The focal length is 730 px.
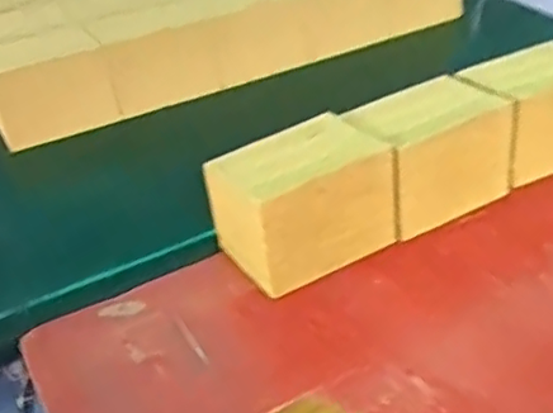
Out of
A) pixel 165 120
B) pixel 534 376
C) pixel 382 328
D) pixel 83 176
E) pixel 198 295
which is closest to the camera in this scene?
pixel 534 376

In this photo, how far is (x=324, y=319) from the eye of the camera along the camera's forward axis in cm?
71.7

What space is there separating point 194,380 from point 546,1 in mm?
1842

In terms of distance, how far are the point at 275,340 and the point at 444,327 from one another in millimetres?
163

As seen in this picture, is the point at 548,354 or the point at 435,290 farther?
the point at 435,290

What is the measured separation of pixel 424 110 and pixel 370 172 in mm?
126

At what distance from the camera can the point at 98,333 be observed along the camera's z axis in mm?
728

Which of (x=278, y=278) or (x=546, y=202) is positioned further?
(x=546, y=202)

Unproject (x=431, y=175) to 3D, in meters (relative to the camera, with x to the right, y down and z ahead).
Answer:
(0.169, -0.034, 0.781)

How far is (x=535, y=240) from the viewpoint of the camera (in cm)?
75.5

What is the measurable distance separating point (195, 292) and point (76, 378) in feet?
0.485

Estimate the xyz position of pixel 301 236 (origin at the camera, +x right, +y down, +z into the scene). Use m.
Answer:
(0.024, 0.029, 0.707)

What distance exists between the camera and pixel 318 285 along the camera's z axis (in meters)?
0.750

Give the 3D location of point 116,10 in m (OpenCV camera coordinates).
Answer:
(-0.261, -0.319, 1.191)

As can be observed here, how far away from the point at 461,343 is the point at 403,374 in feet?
0.196

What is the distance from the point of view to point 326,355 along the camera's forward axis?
2.240ft

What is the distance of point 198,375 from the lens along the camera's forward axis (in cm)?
70.2

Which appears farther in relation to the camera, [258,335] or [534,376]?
[258,335]

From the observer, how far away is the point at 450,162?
30.93 inches

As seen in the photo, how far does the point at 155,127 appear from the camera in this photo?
3.377 feet

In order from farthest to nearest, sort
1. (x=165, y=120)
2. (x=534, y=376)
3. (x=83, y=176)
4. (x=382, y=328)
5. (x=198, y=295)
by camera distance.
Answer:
(x=165, y=120) > (x=83, y=176) > (x=198, y=295) > (x=382, y=328) > (x=534, y=376)

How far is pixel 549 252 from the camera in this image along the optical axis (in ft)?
2.423
